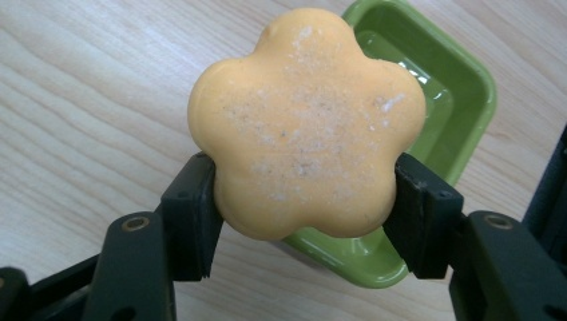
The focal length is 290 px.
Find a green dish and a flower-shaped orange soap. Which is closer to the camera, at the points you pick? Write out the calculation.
Green dish: at (454, 100), depth ≈ 15.0 cm
Flower-shaped orange soap: at (304, 123), depth ≈ 7.3 cm
Comparison: 7.3 < 15.0
Closer: flower-shaped orange soap
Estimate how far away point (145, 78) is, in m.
0.154
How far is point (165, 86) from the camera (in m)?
0.155
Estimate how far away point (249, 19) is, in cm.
16.4
